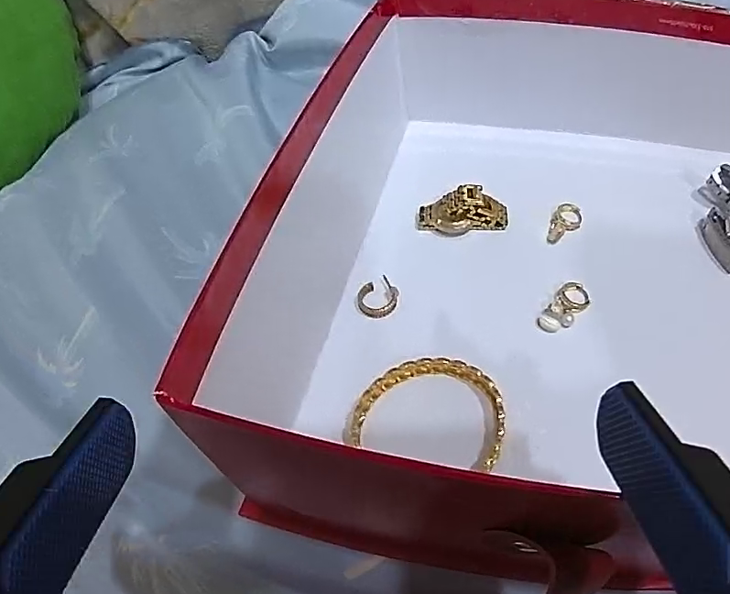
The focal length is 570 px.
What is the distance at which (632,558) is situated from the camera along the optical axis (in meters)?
0.14

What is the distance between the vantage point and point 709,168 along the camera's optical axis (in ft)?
0.88

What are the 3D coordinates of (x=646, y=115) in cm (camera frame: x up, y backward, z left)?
(10.1, -28.6, -16.4)

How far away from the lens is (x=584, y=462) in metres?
0.19

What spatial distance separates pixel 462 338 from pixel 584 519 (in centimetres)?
11.9

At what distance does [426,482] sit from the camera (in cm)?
12.6

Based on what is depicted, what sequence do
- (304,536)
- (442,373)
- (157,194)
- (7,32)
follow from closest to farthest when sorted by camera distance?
1. (304,536)
2. (442,373)
3. (157,194)
4. (7,32)

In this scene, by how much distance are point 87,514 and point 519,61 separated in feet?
0.96

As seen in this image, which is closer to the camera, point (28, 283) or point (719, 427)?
point (719, 427)

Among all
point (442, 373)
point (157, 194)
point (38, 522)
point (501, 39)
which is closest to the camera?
point (38, 522)

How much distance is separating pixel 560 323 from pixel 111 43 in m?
0.45

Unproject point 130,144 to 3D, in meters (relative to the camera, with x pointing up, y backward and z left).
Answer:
(0.100, -0.347, 0.158)

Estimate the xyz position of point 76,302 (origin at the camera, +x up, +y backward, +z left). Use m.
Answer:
(-0.006, -0.276, 0.155)

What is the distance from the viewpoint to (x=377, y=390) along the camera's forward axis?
22.3cm

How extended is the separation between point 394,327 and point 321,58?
22.7 cm

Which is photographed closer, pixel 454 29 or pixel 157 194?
pixel 454 29

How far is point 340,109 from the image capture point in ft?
0.76

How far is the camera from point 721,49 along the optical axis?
0.788 feet

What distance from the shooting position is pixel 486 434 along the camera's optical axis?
0.21 metres

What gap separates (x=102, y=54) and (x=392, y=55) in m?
0.32

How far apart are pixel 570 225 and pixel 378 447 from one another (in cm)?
14.1

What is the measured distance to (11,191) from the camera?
344 mm

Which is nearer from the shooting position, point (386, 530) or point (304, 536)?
point (386, 530)
